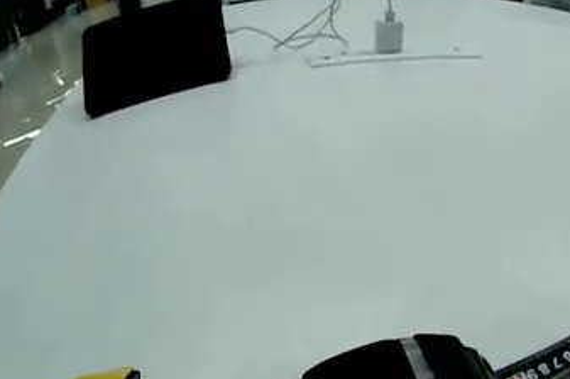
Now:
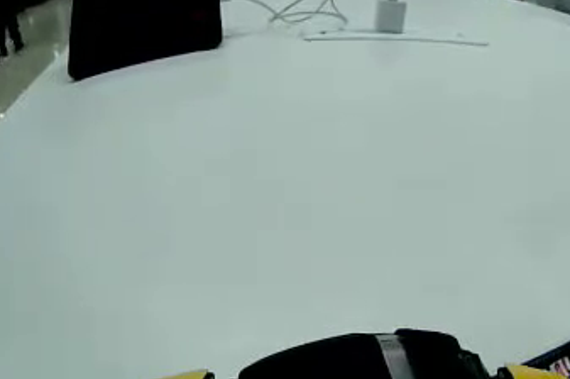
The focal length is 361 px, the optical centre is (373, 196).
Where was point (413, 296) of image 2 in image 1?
[430, 306]
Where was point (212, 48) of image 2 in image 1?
[221, 80]
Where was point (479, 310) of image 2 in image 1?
[487, 314]
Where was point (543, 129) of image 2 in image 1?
[540, 139]
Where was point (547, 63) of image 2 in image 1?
[542, 69]
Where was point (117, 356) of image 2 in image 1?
[177, 378]
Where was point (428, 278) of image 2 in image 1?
[442, 289]
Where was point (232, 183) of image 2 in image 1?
[262, 216]
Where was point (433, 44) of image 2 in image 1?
[432, 61]
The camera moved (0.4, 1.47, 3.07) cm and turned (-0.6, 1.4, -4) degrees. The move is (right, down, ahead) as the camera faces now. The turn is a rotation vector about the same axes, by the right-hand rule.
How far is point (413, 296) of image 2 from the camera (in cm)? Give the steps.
Same point in image 1: (430, 306)
Lens distortion: small
With the camera's turn undone = (430, 306) rotated by (0.6, -1.4, 4) degrees = (413, 305)
Shift in y = 305 - 296 = 9 px, too small to triangulate
Estimated depth ~ 18.3 cm
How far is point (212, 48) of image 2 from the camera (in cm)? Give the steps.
Same point in image 1: (221, 80)
Lens distortion: too large to triangulate
Estimated depth ~ 40.4 cm
